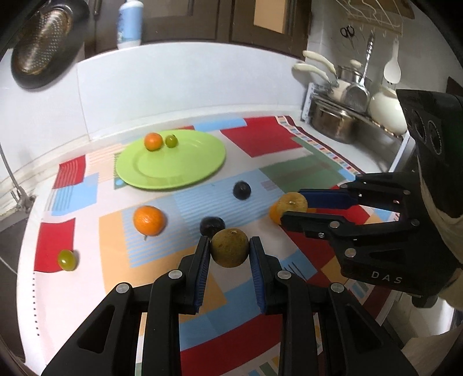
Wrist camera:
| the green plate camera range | 0.34m |
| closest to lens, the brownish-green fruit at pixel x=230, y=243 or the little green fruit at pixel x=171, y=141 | the brownish-green fruit |
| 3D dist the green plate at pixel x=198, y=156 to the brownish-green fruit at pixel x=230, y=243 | 0.26m |
